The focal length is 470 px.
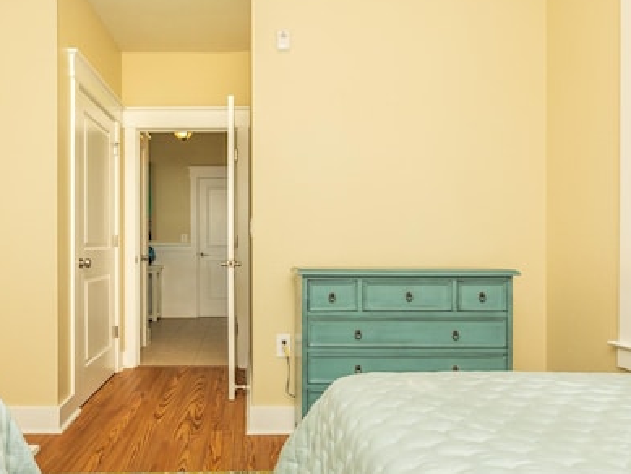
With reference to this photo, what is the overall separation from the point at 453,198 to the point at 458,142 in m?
0.30

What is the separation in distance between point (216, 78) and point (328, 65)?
1549mm

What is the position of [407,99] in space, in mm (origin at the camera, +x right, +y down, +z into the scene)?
(470, -730, 2631)

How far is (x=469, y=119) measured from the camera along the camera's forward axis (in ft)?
8.77

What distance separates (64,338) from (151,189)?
13.4 feet

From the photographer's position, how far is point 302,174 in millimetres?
2536

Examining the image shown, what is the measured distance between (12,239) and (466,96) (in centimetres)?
254

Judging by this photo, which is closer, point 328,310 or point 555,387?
point 555,387

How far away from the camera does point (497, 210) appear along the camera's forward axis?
2686 millimetres

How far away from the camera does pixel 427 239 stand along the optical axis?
2627 mm

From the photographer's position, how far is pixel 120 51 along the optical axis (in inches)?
142

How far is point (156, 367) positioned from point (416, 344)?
91.6 inches

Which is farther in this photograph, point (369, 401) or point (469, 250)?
point (469, 250)

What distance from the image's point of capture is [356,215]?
2579mm

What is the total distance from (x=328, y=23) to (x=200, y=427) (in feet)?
7.46

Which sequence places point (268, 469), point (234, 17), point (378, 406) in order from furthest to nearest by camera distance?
1. point (234, 17)
2. point (268, 469)
3. point (378, 406)

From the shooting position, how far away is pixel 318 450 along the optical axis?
3.86ft

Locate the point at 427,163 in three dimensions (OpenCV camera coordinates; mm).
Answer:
(573, -392, 2644)

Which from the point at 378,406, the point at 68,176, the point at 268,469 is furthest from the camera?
the point at 68,176

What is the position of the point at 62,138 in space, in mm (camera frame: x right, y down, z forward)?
(-1408, -547, 2438)

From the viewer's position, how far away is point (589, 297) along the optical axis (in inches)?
94.6

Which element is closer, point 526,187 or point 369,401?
point 369,401

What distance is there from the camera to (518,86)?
8.88ft
